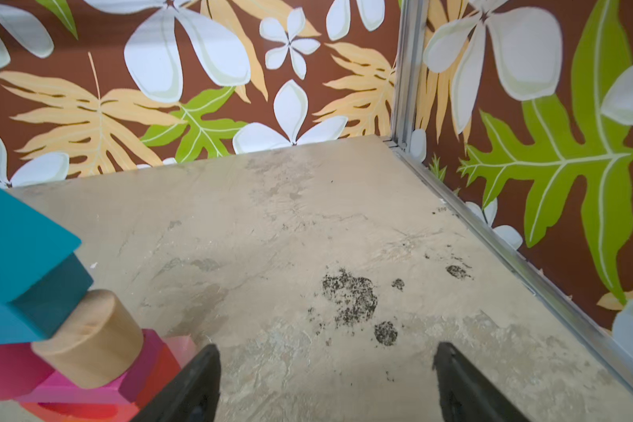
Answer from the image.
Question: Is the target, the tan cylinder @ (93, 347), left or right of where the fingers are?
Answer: Left.

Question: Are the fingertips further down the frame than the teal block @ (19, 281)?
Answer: Yes.

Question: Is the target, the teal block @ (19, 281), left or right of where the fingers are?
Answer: Left.

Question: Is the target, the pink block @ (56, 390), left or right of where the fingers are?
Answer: Left.

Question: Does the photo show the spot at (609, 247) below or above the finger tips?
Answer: Above.

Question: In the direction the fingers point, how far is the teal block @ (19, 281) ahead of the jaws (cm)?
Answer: 0.7cm.

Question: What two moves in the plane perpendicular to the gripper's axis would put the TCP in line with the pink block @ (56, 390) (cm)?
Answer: 12.2cm left, 3.8cm down.

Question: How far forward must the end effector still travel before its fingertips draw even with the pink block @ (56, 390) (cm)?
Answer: 1.3cm.

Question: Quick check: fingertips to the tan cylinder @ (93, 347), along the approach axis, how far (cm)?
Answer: 1.3cm.

